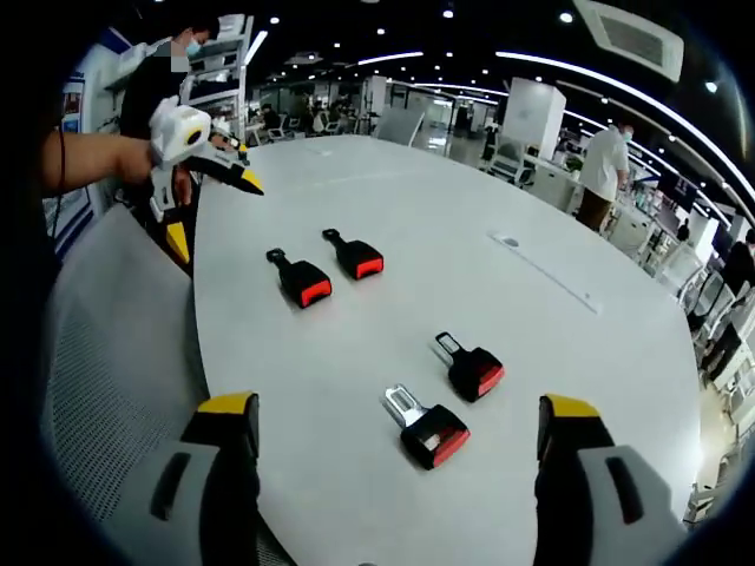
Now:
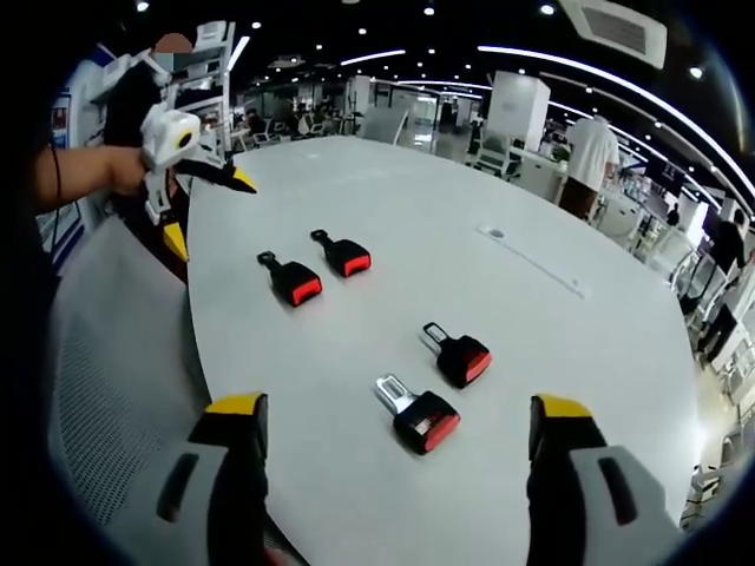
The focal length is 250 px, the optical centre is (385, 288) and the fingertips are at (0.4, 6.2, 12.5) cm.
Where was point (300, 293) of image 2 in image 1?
[309, 294]
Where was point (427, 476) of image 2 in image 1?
[433, 491]
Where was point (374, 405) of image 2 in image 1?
[382, 416]
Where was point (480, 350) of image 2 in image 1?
[494, 364]
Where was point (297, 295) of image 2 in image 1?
[306, 296]
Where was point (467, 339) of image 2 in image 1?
[481, 351]
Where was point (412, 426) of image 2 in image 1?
[420, 441]
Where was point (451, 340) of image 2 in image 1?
[464, 351]
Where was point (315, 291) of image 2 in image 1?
[325, 293]
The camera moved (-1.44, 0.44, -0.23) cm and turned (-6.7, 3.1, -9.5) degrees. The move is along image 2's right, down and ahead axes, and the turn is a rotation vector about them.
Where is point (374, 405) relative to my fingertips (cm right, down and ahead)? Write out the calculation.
Same point in image 1: (382, 416)
Lens distortion: too large to triangulate
Depth by eye: about 23.2 cm
Right of the camera: about -1.1 cm
Down from the camera: about 11.8 cm
Offset = (right, down, depth) - fingertips = (-1.1, 11.8, 23.2) - (0.4, 6.2, 12.5) = (-1.5, 5.6, 10.7) cm
Between the fingers? no
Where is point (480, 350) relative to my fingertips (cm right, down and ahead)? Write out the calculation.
Same point in image 1: (494, 364)
Lens distortion: too large to triangulate
Depth by eye: about 25.4 cm
Right of the camera: about 10.4 cm
Down from the camera: about 6.9 cm
Offset = (right, down, depth) - fingertips = (10.4, 6.9, 25.4) - (0.4, 6.2, 12.5) = (10.0, 0.7, 12.9) cm
Between the fingers? no
